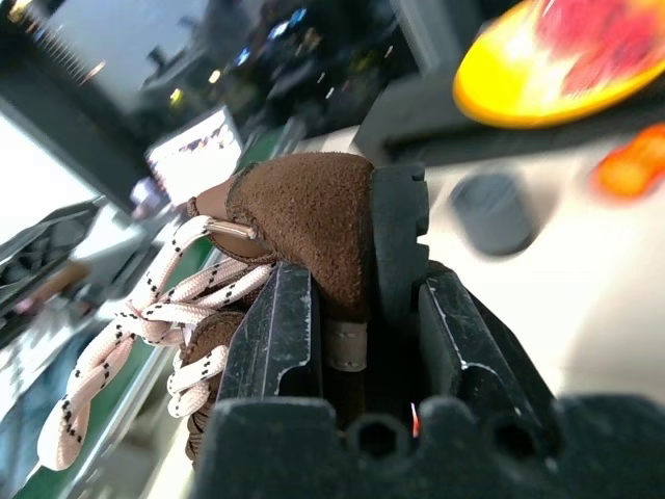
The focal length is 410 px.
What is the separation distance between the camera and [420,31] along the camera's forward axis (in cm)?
78.6

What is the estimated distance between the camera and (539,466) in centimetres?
5.1

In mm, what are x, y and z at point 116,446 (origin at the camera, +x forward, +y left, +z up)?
(401, 209, -196)

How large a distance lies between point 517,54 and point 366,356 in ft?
1.222

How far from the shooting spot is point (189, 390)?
10.1 centimetres

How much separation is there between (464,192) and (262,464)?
0.321 m

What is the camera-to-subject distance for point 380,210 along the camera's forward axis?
83mm

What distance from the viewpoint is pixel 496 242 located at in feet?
1.133

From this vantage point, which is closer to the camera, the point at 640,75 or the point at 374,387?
the point at 374,387

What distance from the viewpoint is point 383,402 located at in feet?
0.270

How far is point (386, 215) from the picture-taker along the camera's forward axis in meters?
0.083

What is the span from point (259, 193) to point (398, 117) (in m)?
0.404

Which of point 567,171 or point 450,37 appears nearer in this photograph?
point 567,171

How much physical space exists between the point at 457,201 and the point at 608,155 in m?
0.123

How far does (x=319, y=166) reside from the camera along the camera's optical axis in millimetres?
92

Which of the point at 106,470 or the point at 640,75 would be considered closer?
the point at 640,75

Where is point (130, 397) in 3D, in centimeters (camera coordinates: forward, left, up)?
(42.3, 20.5, -15.6)

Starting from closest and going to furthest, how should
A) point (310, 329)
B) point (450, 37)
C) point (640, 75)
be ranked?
point (310, 329)
point (640, 75)
point (450, 37)

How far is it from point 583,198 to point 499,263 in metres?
0.086

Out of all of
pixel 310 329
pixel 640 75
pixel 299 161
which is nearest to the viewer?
pixel 310 329

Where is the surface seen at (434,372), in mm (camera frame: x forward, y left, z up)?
(70, -18, -21)

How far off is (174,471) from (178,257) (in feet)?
1.239

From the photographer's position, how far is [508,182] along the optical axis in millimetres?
334
